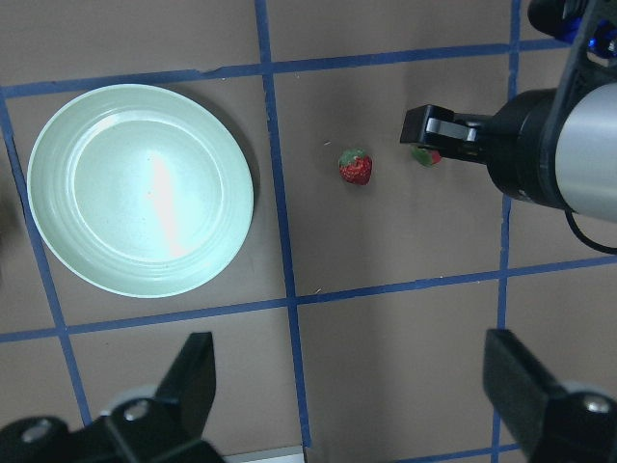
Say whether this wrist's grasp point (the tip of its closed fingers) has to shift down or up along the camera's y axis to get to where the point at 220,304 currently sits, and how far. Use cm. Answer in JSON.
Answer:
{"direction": "down", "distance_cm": 4.0}

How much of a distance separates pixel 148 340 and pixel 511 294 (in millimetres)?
403

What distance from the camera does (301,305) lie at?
487 millimetres

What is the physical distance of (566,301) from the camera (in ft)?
1.723

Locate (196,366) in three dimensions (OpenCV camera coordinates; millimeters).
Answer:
(-33, 37, 124)

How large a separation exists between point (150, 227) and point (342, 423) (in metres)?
0.321

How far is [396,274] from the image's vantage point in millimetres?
489

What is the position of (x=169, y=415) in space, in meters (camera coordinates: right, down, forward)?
(-0.034, 0.042, 0.103)

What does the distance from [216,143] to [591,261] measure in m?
0.434

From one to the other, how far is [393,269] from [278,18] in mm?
273

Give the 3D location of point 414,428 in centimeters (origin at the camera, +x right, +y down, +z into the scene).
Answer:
(12.1, 24.4, 55.4)

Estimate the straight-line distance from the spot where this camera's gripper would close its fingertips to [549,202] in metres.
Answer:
0.169

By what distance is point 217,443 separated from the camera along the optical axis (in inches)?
20.78

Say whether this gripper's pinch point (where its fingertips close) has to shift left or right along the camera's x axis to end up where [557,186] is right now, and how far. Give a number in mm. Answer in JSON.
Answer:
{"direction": "right", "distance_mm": 121}

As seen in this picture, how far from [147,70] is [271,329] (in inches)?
11.20

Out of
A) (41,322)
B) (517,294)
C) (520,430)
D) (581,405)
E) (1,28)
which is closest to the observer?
(581,405)

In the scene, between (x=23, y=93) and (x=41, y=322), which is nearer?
(x=23, y=93)

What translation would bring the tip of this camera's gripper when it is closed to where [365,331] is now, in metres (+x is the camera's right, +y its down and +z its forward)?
(0.044, 0.075, 0.347)

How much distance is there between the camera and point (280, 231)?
46.0 centimetres

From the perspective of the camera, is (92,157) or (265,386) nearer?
(92,157)

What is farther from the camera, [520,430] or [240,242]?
[240,242]

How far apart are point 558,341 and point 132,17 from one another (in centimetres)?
57.2

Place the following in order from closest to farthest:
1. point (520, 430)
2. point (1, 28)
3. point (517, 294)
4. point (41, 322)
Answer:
1. point (520, 430)
2. point (1, 28)
3. point (41, 322)
4. point (517, 294)

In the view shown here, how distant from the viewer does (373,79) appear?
42.7cm

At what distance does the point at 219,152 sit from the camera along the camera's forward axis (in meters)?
0.418

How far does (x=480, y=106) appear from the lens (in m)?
0.446

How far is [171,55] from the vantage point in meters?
0.401
